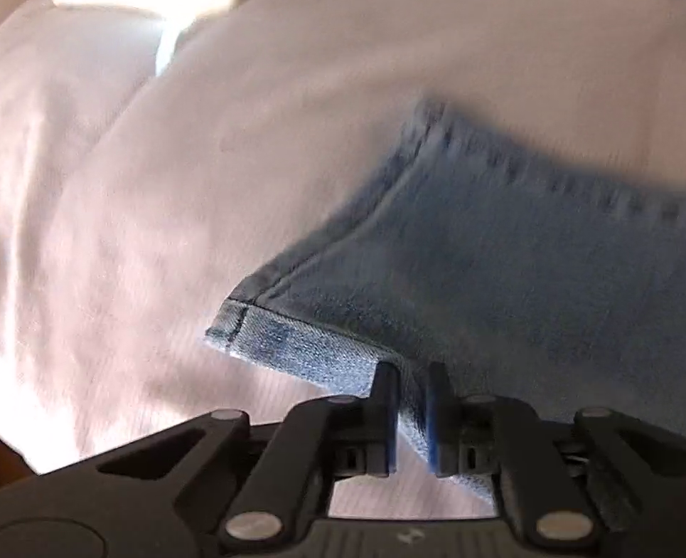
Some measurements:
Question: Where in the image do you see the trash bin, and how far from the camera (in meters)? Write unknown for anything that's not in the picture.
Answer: unknown

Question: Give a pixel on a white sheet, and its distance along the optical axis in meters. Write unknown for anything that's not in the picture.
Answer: <280, 90>, 0.26 m

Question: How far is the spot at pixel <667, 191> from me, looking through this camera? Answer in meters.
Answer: 0.18

